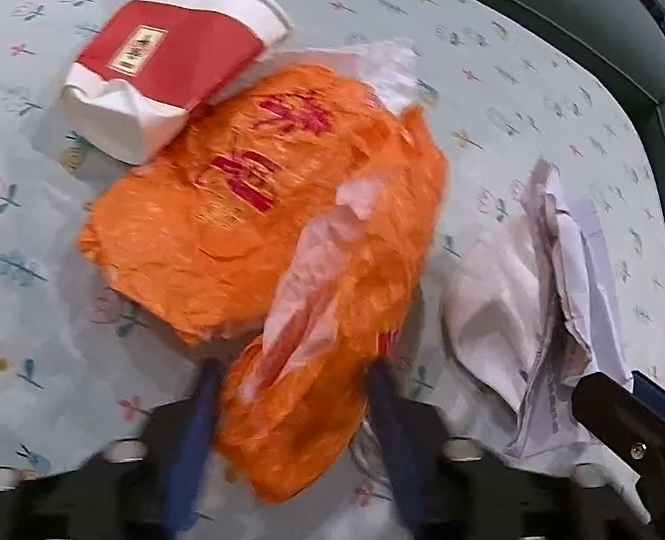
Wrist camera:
Between the point at <629, 257> and the point at <227, 222>, the greater distance from the camera belongs to the point at <629, 257>.
Along the camera's viewing axis, the point at <293, 230> is 15.5cm out.
Of the point at <499, 404> and the point at <369, 125>, the camera is farther from the point at <499, 404>.
In this image, the depth of the crumpled orange plastic bag near <261, 206> is roughly 15.8cm.
The point at <372, 522> lies at roughly 15.7cm from the camera.
Measured point to point, the crumpled orange plastic bag near <261, 206> and the point at <293, 230> are 1.5cm apart.
